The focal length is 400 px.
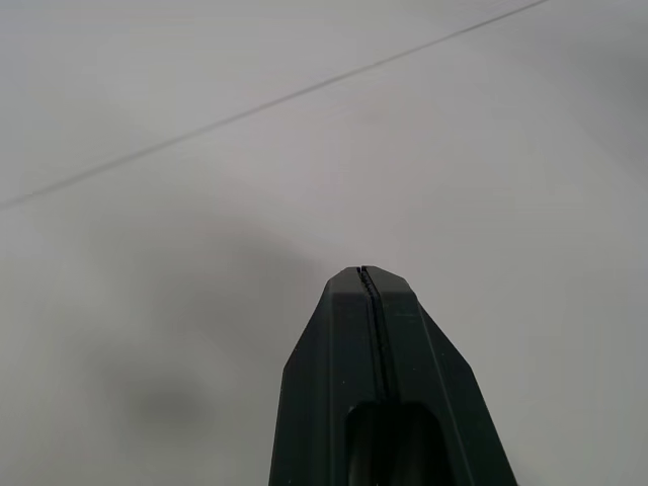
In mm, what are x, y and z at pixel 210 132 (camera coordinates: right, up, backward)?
(-61, 60, -212)

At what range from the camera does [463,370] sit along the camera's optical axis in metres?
0.065

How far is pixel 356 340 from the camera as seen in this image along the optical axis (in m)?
0.065

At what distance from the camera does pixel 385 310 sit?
70mm

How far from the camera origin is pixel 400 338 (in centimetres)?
6.5

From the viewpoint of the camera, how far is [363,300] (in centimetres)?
7.4

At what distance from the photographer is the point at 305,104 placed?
0.230 m

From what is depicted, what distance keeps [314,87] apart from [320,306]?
19.4 cm

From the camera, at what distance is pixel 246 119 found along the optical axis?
0.717 feet

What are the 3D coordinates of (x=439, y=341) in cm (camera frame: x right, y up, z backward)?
(2.0, -1.7, -6.9)

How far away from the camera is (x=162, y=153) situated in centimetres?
20.2

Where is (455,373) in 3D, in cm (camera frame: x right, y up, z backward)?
(2.1, -2.1, -6.4)

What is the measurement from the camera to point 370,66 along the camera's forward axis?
259mm
